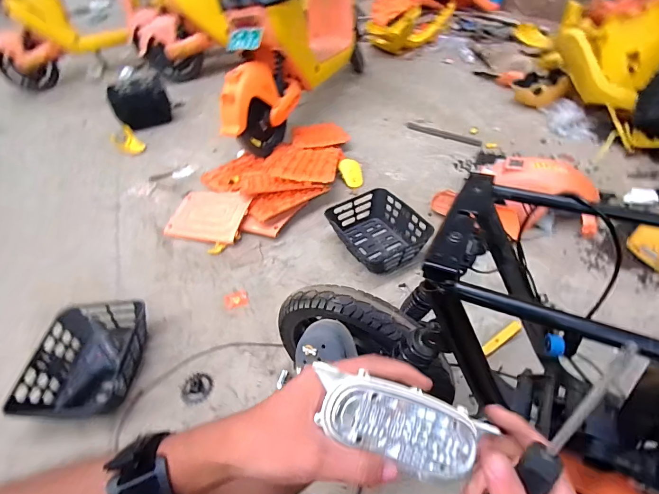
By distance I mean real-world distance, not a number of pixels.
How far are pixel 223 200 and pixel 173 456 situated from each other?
1335 mm

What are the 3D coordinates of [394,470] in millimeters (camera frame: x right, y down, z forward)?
(44, 153, 243)

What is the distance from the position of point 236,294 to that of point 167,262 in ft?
1.175

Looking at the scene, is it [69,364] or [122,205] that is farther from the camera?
[122,205]

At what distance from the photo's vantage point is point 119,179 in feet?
5.658

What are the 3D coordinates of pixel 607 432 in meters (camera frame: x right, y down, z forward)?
(0.400, 0.266, 0.511)

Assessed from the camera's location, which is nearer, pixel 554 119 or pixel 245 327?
pixel 245 327

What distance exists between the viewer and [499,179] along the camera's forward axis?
4.038 ft

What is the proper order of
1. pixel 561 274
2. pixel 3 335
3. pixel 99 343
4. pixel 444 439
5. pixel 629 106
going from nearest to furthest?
pixel 444 439
pixel 99 343
pixel 561 274
pixel 3 335
pixel 629 106

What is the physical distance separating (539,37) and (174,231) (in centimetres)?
246.0

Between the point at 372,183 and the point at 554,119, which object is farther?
the point at 554,119

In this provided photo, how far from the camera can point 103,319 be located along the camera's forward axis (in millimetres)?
1040

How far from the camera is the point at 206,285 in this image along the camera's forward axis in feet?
4.012

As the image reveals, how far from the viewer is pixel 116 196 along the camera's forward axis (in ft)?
5.299

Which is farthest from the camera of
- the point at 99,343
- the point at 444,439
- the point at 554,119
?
the point at 554,119

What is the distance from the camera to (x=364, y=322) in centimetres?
61.4

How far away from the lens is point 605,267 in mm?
1115

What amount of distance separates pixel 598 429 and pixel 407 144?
146.1 cm

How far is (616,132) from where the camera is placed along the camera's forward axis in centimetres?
154.1

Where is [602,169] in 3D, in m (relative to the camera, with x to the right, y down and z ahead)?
(1.167, -0.330, 1.520)

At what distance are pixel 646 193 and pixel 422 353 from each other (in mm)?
1406

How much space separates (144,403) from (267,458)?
2.920 ft

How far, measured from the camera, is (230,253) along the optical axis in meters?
1.311
